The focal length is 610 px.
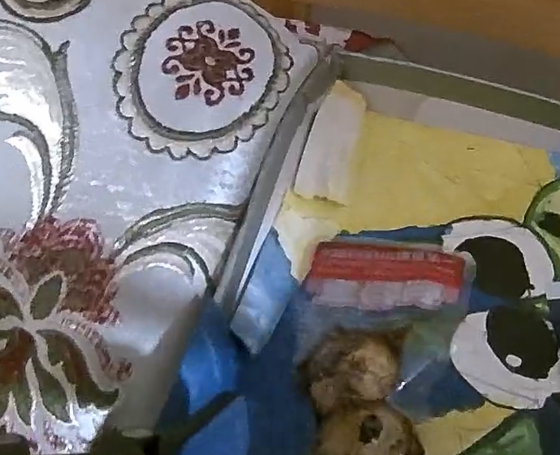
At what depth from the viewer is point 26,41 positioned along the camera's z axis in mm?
189

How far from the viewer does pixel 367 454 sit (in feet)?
0.56

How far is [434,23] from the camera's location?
26.5cm

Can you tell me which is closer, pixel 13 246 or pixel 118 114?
pixel 13 246

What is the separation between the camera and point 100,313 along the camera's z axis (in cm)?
17.7

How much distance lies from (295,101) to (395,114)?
62 millimetres

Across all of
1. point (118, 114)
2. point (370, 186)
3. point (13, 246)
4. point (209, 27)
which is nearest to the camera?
point (13, 246)

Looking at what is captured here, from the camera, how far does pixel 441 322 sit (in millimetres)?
222

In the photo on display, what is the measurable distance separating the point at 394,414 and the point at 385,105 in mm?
152

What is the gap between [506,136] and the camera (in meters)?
0.27

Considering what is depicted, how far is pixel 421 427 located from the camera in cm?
19.9

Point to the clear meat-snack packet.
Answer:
(362, 409)

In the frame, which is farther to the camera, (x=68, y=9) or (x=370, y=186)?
(x=370, y=186)

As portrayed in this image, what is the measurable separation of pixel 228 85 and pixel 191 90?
15 millimetres

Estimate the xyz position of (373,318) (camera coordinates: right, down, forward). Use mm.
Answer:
(34, 33, 215)

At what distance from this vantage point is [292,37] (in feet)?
0.81

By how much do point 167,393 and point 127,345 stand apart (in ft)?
0.06

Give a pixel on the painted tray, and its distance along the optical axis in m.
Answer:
[552, 117], 0.262 m

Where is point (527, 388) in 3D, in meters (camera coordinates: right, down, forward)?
(0.092, 0.061, 0.207)
